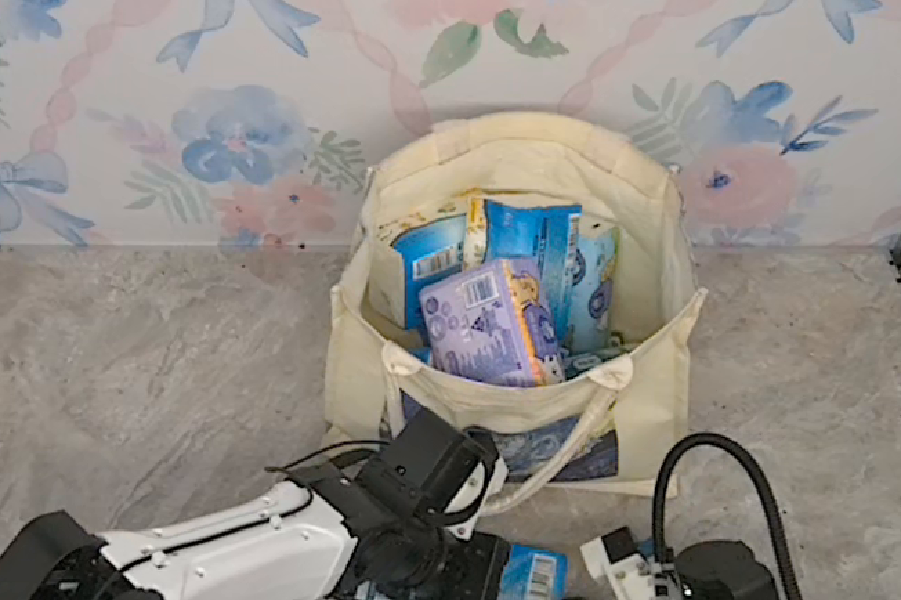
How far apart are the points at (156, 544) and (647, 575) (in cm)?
47.2
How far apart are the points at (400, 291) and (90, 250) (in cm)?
47.2
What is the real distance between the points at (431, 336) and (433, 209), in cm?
14.8
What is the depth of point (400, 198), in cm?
94.5
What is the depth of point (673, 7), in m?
1.031
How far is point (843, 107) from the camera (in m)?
1.122
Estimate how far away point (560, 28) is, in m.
1.049
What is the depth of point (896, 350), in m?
1.151
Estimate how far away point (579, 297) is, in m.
0.986
